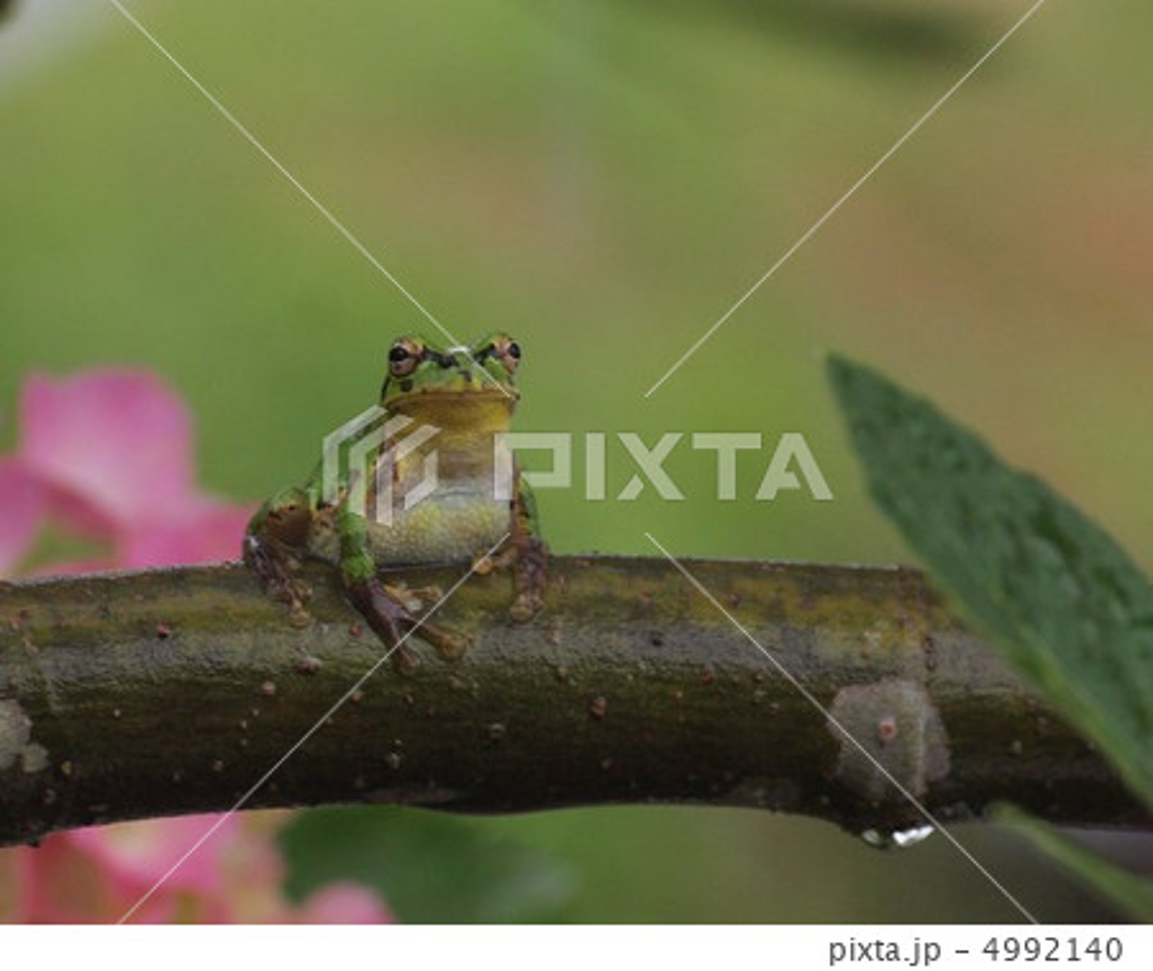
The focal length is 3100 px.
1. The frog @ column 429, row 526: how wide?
1.8 cm
